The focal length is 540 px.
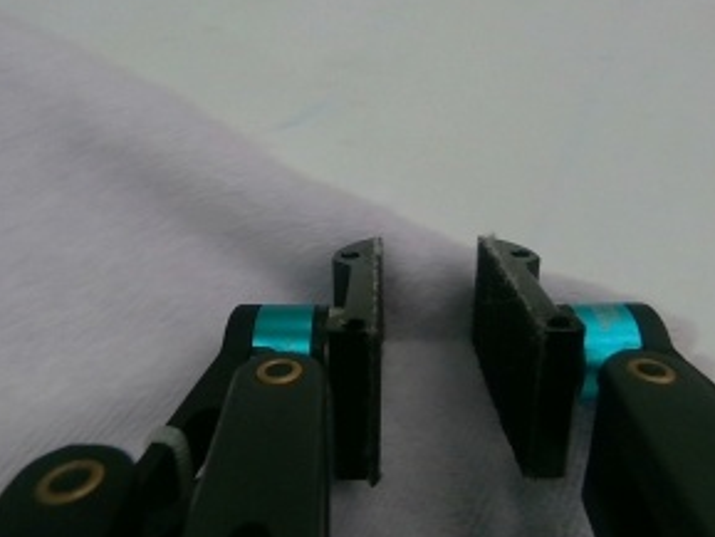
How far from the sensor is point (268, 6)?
18.3cm

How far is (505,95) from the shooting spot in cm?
16.5

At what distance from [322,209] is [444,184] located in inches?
1.52

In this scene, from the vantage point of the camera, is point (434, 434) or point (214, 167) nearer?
point (434, 434)

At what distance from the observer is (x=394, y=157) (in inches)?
5.94

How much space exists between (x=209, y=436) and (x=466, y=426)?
6.2cm

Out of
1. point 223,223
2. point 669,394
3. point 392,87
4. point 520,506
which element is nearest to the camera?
point 669,394

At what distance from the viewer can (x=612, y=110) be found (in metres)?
0.163

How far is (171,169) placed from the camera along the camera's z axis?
144 millimetres

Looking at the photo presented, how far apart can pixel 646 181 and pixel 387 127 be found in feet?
0.248

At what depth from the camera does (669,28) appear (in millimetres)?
184

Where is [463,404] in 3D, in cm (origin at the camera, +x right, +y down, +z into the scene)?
(2.3, 3.0, 11.6)

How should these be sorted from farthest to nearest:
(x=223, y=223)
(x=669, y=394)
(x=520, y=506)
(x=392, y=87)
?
(x=392, y=87) → (x=223, y=223) → (x=520, y=506) → (x=669, y=394)

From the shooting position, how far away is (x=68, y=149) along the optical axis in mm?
149

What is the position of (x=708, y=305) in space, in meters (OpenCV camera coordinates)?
(0.087, 0.009, 0.130)

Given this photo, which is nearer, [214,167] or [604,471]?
[604,471]

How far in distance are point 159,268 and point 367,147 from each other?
0.212 ft

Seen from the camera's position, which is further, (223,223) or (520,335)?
(223,223)

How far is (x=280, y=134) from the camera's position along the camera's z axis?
6.04 inches

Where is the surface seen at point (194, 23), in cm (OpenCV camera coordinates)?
(-5.3, -8.0, 17.7)

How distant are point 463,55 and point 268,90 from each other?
0.211ft

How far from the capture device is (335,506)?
0.106 metres
